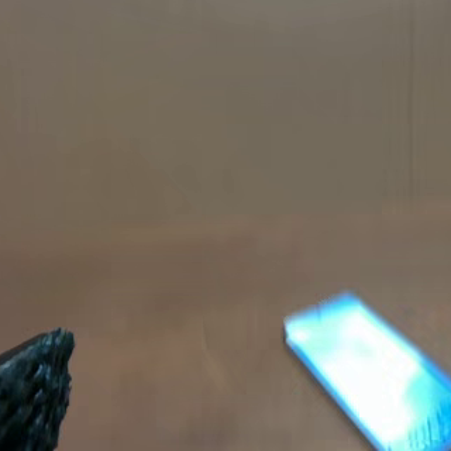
how much up/down does the arm need to go, in the gripper frame, to face the phone at (412, 410) straight on
[a] down by 19.3 centimetres
[b] up by 19.3 centimetres
-> a
To grab the phone at (412, 410), do I steer left or right?
[a] right
[b] left
-> a
What is the distance between the camera and the phone at (412, 410)?
[a] 44.3 centimetres
[b] 30.9 centimetres
-> b
